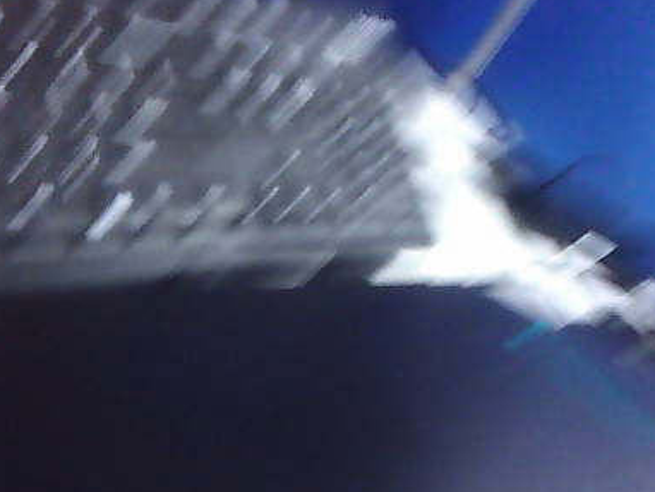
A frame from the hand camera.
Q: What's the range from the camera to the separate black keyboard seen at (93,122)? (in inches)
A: It's about 12.4 inches away.
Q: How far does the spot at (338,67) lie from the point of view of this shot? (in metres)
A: I'd estimate 0.430 metres.
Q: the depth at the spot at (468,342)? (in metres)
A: 0.354 metres or so.
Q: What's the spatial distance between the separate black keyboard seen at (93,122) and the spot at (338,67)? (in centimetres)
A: I'd say 15.8 centimetres.
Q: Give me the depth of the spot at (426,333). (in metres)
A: That's 0.340 metres.
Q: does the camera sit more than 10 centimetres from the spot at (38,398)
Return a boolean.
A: True
